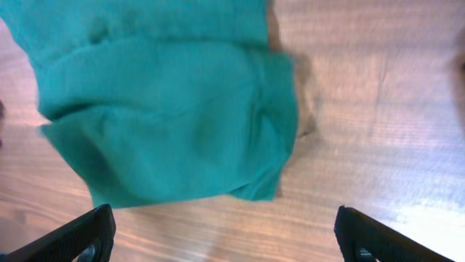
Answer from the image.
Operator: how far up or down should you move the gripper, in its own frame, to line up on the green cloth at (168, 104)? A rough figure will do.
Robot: down by 4 centimeters
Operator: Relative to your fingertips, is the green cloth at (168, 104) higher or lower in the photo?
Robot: higher
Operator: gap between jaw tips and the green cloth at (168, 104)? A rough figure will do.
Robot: around 27 centimeters
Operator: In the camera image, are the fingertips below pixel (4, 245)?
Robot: no
